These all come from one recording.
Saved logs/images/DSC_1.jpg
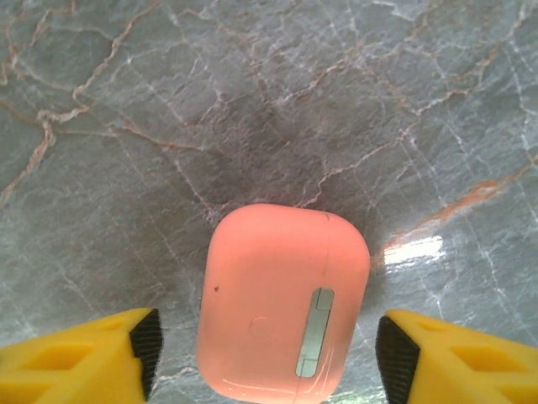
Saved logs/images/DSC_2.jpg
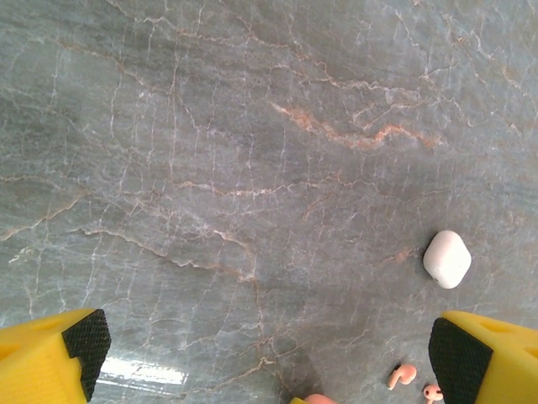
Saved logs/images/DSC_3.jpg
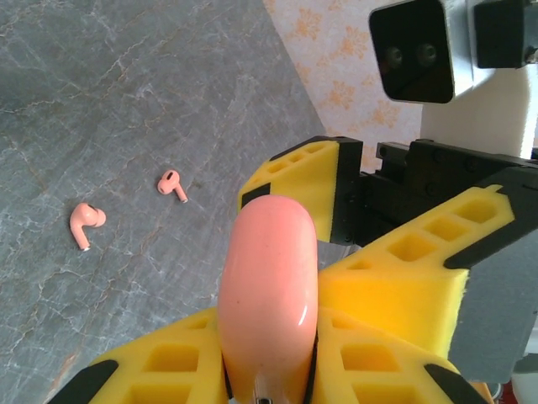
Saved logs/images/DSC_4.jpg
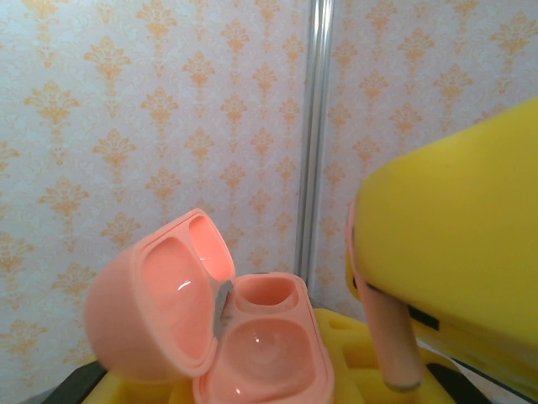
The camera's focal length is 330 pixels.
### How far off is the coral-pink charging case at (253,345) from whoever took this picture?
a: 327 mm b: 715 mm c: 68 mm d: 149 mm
c

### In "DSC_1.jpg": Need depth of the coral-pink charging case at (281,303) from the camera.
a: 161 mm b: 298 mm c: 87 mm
c

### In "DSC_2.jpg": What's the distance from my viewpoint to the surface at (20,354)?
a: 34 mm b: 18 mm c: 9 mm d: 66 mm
d

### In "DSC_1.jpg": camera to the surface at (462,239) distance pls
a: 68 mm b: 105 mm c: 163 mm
b

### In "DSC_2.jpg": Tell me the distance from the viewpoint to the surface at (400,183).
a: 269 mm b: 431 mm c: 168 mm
a

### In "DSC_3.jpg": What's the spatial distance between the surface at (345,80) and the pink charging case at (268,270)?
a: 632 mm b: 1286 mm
a

